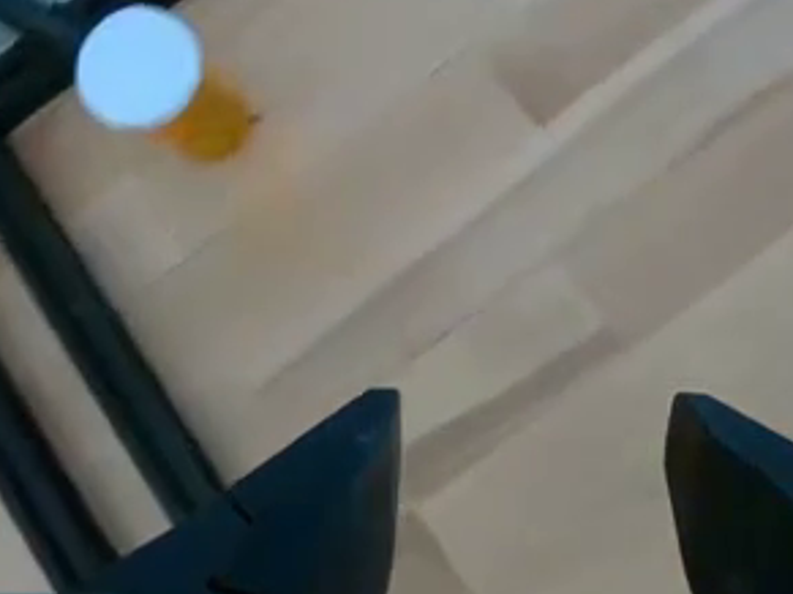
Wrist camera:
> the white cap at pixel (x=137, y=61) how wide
Best guess: 4.7 cm.
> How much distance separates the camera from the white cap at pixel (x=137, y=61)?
Somewhere near 32.3 cm.
